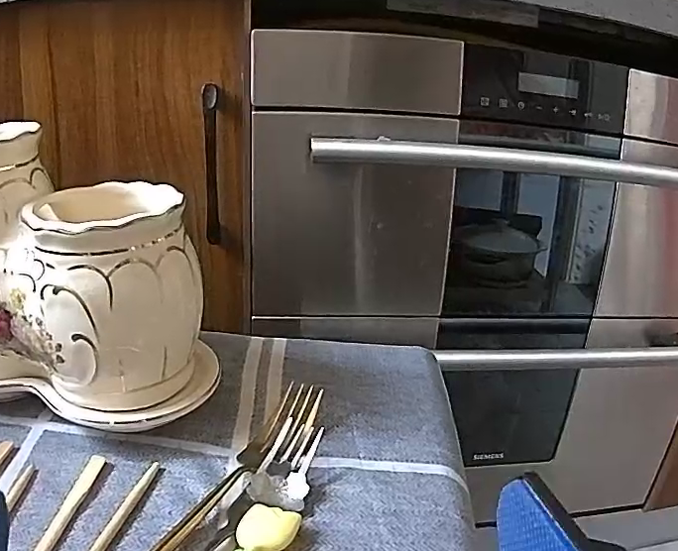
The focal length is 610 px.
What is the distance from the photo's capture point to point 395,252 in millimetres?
621

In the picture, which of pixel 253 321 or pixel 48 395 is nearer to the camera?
pixel 48 395

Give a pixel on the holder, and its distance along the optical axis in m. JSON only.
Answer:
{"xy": [56, 272], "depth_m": 0.253}

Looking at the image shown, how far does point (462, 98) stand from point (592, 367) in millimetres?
334

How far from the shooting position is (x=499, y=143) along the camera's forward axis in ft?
1.940

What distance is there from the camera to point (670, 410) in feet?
2.457

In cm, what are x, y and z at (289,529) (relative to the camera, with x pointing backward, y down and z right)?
(-23.4, 10.4, -1.8)

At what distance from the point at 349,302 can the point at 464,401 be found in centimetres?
19.3

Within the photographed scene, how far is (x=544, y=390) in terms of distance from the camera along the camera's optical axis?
2.322 ft

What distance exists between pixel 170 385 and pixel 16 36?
0.412 meters

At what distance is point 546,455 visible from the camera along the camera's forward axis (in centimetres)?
74.9

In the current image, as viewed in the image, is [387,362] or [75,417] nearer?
[75,417]

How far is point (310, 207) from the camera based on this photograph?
1.946 ft

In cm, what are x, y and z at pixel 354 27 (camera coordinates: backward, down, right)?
(-54.4, -23.4, 2.0)

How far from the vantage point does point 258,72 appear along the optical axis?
1.772 feet

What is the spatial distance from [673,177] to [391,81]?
1.044 feet

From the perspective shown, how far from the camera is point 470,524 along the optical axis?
0.261m

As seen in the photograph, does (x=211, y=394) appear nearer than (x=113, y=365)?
No
